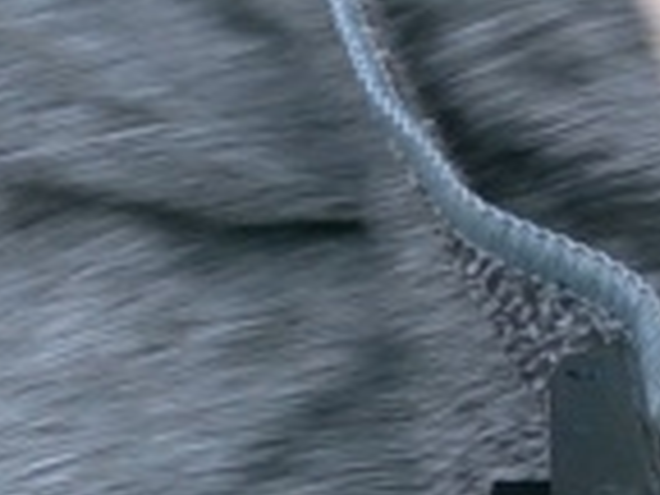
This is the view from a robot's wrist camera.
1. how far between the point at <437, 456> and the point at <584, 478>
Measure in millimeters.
86 mm
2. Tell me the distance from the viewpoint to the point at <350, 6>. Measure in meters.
0.213 m
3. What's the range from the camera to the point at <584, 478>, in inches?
3.1 in
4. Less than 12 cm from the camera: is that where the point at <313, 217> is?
No
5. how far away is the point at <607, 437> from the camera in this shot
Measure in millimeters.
86 mm
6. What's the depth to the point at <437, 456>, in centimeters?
16.4 cm
